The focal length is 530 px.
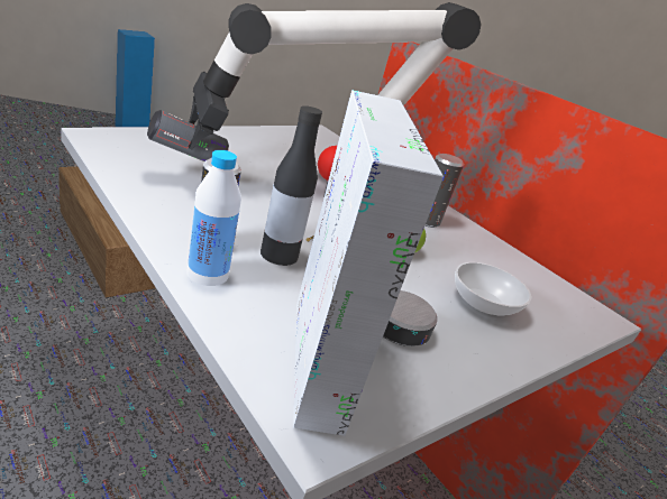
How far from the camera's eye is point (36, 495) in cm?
119.6

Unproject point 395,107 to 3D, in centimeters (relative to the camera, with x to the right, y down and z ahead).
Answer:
(6.3, -14.6, 54.9)

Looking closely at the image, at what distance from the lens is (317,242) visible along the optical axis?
0.621 m

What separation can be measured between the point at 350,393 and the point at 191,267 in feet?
0.990

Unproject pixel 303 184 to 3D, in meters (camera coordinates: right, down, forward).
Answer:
(-0.042, -0.090, 0.727)

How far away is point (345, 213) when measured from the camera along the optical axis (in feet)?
1.531

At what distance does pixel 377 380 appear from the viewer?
24.69 inches

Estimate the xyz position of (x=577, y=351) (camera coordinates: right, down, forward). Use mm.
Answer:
(350, 147, 787)

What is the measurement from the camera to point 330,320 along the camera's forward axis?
0.464 metres

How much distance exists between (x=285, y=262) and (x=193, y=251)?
15.6 cm

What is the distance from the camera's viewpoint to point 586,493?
5.412 feet

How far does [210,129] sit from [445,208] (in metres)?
0.461

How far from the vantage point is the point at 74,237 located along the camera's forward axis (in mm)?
2100

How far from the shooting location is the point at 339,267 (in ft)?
1.456

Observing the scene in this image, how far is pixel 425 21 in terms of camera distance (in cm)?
86.3

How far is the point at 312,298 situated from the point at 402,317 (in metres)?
0.167

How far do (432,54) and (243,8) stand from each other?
0.321 meters
